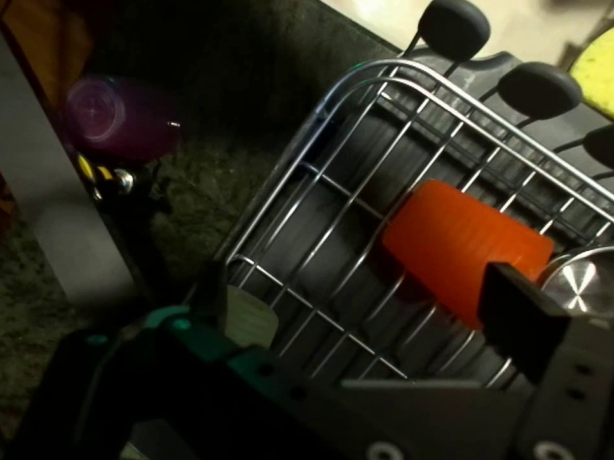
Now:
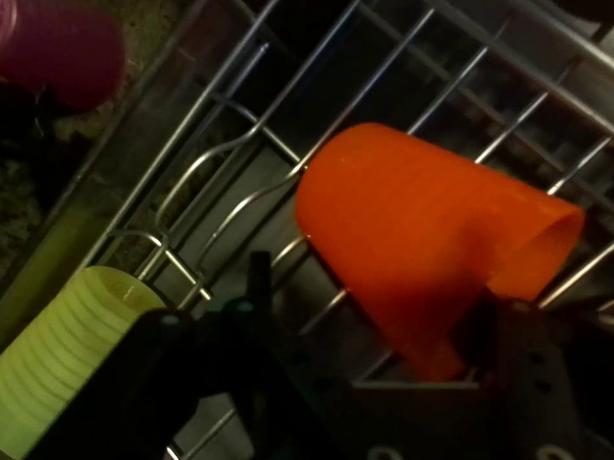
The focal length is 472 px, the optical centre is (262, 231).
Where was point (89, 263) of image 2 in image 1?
hidden
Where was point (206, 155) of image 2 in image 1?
[297, 202]
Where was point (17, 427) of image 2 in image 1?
hidden
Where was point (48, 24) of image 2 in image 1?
[141, 110]
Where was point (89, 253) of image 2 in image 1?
hidden
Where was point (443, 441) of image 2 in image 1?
on the gripper
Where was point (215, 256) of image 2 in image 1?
[290, 264]
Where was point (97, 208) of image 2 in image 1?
[230, 248]
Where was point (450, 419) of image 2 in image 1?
on the gripper
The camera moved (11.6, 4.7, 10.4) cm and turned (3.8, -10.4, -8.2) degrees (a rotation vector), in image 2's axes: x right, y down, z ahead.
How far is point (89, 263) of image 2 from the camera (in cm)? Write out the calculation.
Match in image 1: hidden, so can't triangulate
Estimated depth ~ 25.5 cm
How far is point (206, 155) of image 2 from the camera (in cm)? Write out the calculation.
Match in image 1: (297, 202)
Lens distortion: small
Without the rotation = (297, 202) rotated by (-3.8, 10.4, 8.2) degrees = (387, 245)
Disparity in x = 387 - 206 = 181 px
Pixels from centre = 387 - 262 = 125 px
Depth = (focal length * move right - pixels from centre * move ahead) / disparity = (472 * 11.6 - 125 * 10.4) / 181 = (5475.2 - 1300) / 181 = 4175.2 / 181 = 23.1 cm
